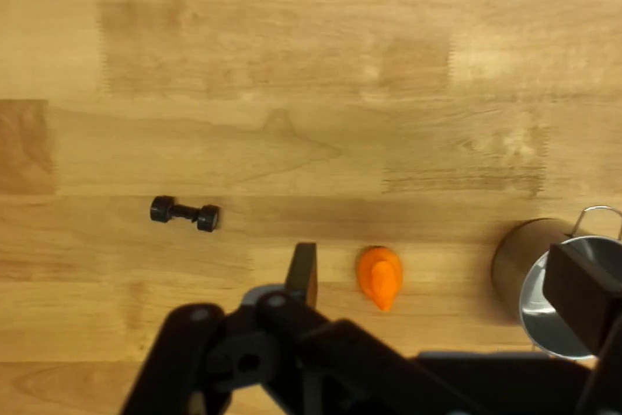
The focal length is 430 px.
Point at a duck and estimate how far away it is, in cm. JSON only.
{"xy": [380, 274], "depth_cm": 34.5}
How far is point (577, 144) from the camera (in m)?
0.35
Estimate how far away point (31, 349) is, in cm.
38.7
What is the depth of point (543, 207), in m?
0.36
